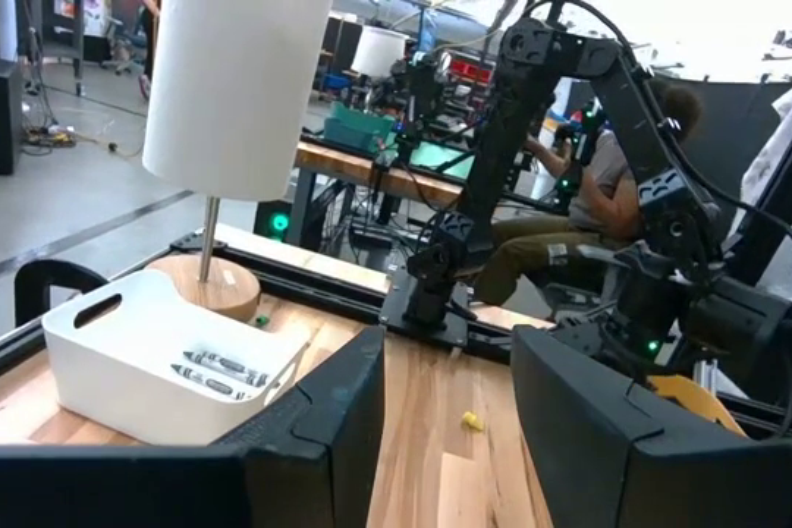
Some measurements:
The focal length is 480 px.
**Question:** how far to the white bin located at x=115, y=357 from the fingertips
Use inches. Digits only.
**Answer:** 14.0

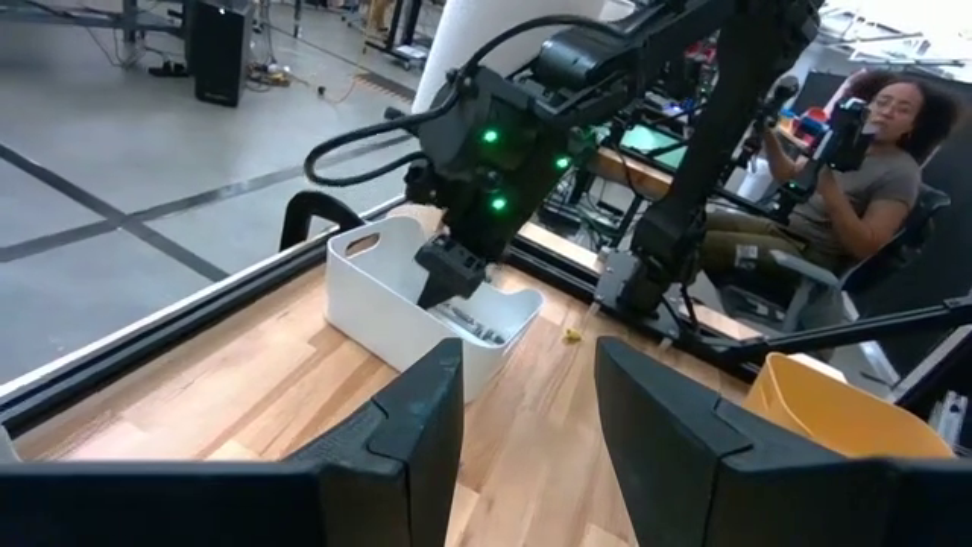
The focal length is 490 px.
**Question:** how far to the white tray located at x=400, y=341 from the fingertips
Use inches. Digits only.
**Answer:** 14.0

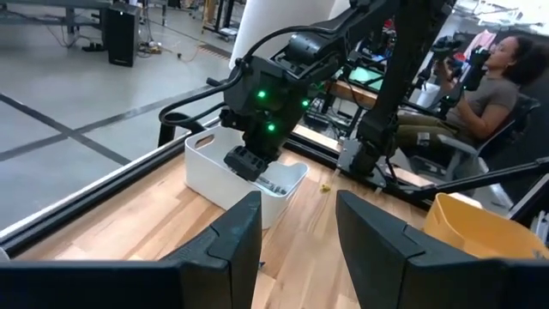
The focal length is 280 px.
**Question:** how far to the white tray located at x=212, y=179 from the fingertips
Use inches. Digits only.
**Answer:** 14.3

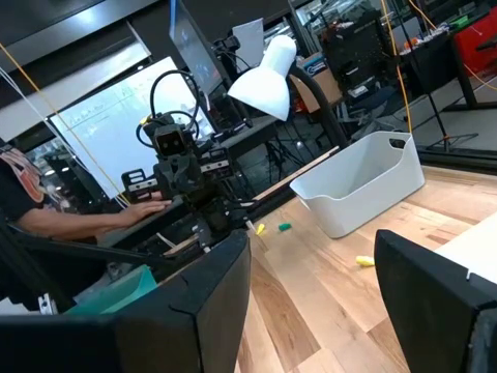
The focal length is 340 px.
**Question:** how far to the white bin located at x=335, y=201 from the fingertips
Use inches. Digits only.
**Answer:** 15.0

